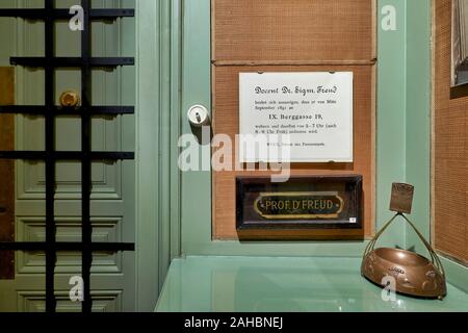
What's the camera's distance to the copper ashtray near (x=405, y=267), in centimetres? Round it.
approx. 57 cm
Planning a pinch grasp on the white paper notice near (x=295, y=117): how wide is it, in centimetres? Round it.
approx. 19 cm
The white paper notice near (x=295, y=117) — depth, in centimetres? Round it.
approx. 70 cm
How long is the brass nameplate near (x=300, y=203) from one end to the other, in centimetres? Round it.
approx. 22 cm
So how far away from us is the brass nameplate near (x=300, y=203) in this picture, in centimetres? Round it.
approx. 70 cm
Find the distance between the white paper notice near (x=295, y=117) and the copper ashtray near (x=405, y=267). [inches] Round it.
approx. 12 in
